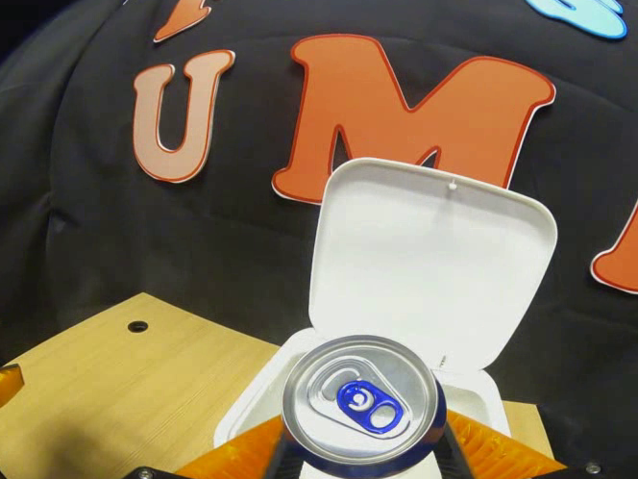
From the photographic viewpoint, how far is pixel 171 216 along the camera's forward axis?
546 mm

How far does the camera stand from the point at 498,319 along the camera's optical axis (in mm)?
215

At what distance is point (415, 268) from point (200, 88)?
0.452m

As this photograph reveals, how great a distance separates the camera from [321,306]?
0.265 m

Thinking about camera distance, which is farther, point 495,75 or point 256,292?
point 256,292

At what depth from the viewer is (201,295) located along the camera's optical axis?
0.610 metres

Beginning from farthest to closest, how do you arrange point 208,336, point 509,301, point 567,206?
point 208,336
point 567,206
point 509,301

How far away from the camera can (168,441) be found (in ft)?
1.012

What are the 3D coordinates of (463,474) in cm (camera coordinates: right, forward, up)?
(4.5, 6.4, -8.7)

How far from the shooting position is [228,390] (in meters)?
0.447

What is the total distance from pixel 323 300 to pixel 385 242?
82 mm

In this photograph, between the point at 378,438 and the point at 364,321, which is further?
the point at 364,321

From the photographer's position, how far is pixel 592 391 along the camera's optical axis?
1.189ft

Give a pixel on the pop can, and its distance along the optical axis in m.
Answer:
[364, 407], 0.098 m

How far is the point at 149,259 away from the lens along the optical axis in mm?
628

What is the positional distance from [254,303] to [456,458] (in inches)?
20.13

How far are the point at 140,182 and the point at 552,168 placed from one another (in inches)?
27.52

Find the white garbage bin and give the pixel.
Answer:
(252, 423)

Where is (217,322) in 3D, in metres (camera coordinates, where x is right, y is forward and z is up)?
(-0.230, 0.632, -0.199)
